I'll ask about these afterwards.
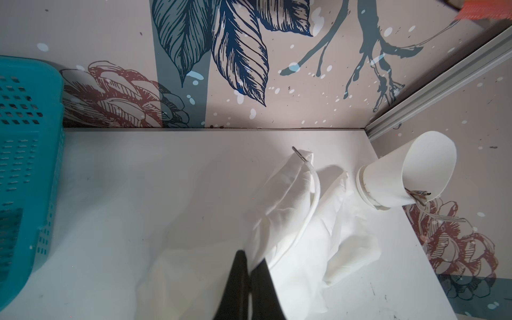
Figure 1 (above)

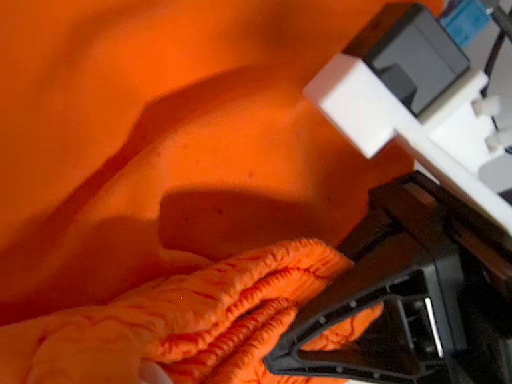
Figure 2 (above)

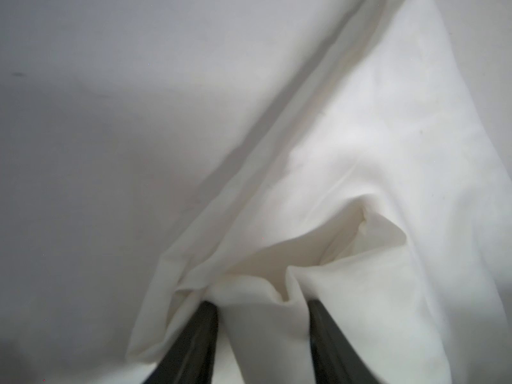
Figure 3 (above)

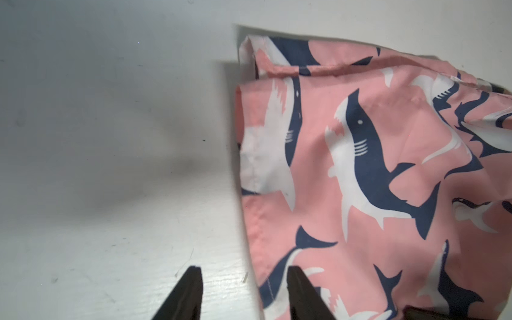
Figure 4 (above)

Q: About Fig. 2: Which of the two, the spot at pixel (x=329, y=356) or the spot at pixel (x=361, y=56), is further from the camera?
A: It's the spot at pixel (x=329, y=356).
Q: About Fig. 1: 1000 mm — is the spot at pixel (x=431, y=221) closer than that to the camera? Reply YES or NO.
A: YES
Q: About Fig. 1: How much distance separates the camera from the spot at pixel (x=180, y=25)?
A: The depth is 243 mm.
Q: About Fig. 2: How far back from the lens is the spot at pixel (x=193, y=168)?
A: Somewhere near 201 mm.
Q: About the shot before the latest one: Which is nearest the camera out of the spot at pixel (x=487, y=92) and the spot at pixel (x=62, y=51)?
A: The spot at pixel (x=62, y=51), it seems.
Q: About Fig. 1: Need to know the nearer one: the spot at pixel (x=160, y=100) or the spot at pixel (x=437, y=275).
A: The spot at pixel (x=160, y=100) is nearer.
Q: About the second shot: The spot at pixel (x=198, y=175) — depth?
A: 204 mm from the camera.
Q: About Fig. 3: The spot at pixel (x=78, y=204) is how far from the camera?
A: I'd say 82 mm.
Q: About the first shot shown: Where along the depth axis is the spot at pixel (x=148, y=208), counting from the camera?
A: Its depth is about 294 mm.
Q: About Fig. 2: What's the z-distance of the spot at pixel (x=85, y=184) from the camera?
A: 174 mm or so.
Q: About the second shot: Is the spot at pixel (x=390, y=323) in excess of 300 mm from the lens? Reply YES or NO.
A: NO
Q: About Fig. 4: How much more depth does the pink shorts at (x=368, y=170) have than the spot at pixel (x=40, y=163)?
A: 82 mm behind.
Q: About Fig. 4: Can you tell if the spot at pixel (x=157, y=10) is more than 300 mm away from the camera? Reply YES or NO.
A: NO
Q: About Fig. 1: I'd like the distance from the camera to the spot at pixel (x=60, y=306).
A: Close to 220 mm.
